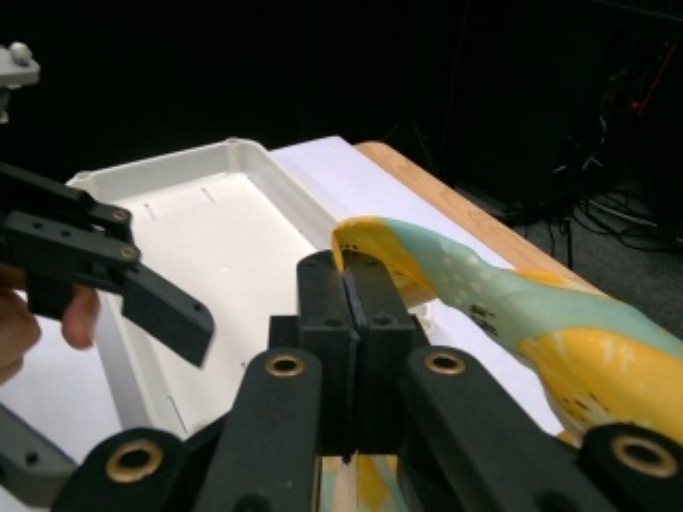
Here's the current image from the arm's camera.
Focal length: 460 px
**Question:** Say the depth of pixel (357, 444). (Unit: centimeters)
**Answer:** 8.5 cm

**Question:** Does pixel (191, 199) sit beyond the 20 cm mark from the camera? True or false?
**Answer:** True

**Question:** Where along the depth axis is pixel (11, 171), counting from the camera? (Unit: centimeters)
**Answer:** 17.0 cm

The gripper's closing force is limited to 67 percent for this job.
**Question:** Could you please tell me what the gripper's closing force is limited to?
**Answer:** 67 percent

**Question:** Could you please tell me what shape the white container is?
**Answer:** Rectangular, with raised sides

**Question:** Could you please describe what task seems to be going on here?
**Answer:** A gripper seems to be handling a yellow and green patterned item beside a white container.

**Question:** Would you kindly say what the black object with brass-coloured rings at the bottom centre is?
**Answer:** It is a robotic or hand-held gripper with its jaws closed together.

